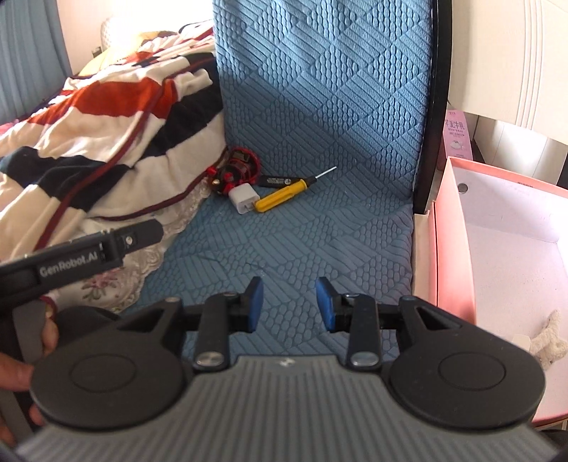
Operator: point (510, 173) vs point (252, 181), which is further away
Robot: Point (252, 181)
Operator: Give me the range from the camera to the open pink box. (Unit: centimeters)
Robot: 23.8 cm
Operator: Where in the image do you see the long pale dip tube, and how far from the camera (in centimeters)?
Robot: No long pale dip tube in view, so I can't say.
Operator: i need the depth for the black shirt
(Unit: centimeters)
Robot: I can't answer that: there isn't a black shirt in the photo.
